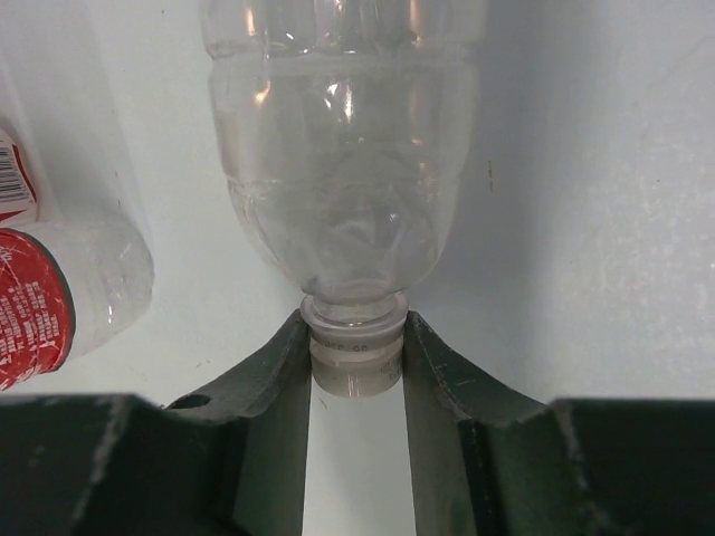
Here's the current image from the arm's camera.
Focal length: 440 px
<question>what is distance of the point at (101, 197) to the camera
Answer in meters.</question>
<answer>0.204 m</answer>
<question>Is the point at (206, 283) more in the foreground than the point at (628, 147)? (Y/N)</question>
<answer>N</answer>
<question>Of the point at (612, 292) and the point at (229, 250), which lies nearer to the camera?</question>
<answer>The point at (612, 292)</answer>
